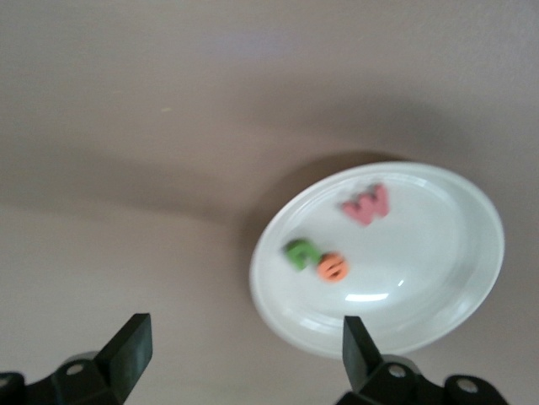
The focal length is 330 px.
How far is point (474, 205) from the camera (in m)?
0.236
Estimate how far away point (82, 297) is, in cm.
30.7
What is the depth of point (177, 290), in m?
0.302
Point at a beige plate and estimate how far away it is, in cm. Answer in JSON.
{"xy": [430, 252], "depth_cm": 27.4}
